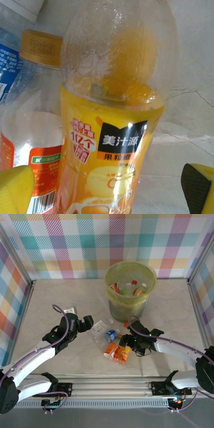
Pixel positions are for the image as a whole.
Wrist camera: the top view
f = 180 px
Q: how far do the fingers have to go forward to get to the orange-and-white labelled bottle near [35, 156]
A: Around 2.7 centimeters
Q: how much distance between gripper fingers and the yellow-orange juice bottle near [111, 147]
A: Around 1.6 centimeters
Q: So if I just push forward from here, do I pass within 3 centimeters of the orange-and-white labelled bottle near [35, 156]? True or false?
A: False
